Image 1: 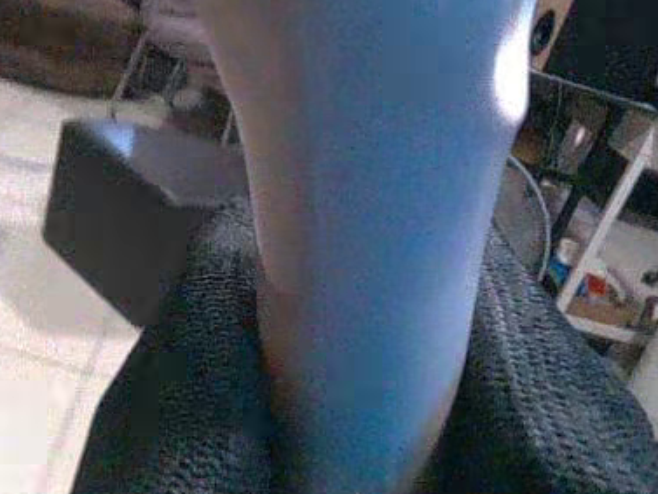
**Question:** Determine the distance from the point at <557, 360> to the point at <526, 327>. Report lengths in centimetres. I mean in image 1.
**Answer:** 0.4 centimeters

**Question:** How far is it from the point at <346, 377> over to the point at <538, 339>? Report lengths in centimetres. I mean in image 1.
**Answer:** 1.9 centimeters

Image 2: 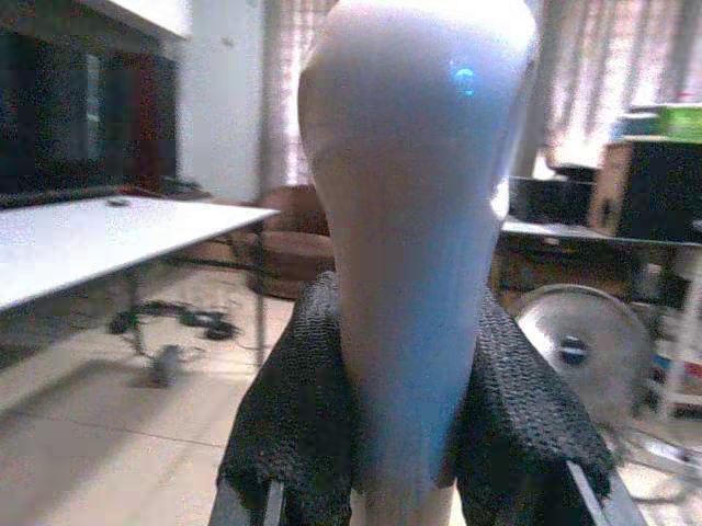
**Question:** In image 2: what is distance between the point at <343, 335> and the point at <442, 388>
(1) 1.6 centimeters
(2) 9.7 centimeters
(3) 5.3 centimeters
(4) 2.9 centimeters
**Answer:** (1)

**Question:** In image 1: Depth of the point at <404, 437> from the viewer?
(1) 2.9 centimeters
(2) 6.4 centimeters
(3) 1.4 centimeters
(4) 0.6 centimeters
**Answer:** (2)

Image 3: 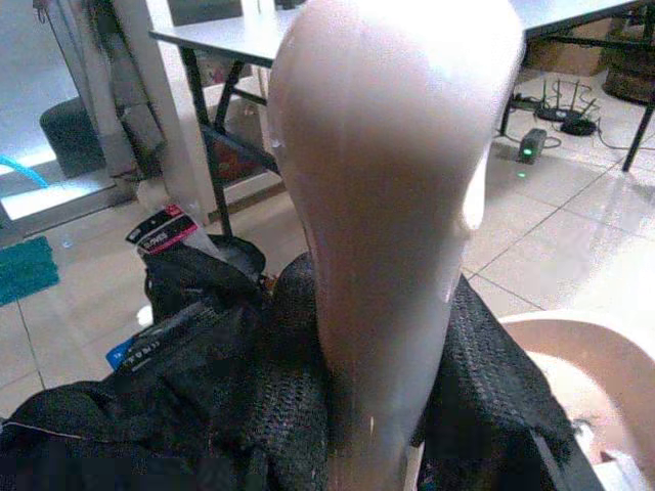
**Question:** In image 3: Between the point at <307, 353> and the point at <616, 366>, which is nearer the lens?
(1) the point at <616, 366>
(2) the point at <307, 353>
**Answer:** (2)

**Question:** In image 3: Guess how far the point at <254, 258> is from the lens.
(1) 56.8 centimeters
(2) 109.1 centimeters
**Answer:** (2)

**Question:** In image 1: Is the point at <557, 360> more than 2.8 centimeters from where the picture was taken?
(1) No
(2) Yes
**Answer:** (2)

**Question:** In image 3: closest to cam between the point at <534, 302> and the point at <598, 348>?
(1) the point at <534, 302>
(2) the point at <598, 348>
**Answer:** (2)

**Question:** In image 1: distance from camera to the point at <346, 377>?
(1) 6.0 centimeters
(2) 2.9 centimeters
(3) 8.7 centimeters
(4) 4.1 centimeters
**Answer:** (1)

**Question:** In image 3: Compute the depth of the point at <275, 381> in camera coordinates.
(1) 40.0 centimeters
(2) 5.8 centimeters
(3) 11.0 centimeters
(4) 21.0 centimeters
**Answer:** (2)

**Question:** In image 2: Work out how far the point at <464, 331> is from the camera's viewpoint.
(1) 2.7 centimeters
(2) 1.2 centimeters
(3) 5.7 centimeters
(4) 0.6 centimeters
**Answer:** (3)

